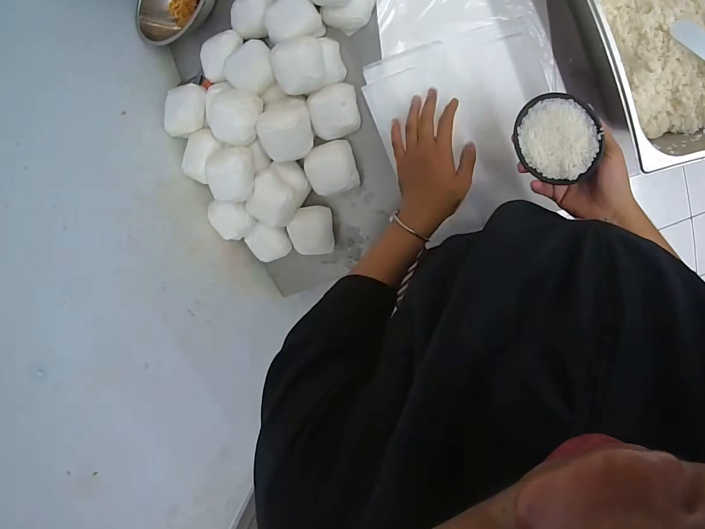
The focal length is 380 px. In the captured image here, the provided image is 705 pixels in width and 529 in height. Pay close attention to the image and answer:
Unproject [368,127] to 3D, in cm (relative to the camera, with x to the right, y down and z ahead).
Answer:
(1.9, -20.7, 54.6)

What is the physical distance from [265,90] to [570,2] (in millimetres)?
467

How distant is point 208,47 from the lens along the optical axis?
503 mm

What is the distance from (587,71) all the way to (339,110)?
0.369 meters

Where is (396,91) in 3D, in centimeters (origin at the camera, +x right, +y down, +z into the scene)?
(5.5, -24.9, 49.9)

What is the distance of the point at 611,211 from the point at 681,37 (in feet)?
1.012

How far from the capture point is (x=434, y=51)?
0.466 m

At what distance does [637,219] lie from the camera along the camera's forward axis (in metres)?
0.311

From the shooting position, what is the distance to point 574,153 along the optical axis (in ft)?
1.044

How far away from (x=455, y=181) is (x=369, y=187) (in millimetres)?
178

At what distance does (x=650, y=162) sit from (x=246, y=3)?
61.9cm

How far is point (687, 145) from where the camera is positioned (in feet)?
1.019

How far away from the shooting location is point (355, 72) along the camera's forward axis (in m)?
0.510

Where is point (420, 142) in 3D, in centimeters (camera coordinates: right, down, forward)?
(8.1, -15.4, 44.9)

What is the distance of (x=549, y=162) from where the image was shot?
1.106 feet

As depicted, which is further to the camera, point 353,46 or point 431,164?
point 353,46

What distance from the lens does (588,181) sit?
336mm

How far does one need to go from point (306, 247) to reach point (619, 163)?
47.2 centimetres

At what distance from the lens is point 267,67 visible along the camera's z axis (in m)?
0.483

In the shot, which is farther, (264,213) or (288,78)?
(264,213)
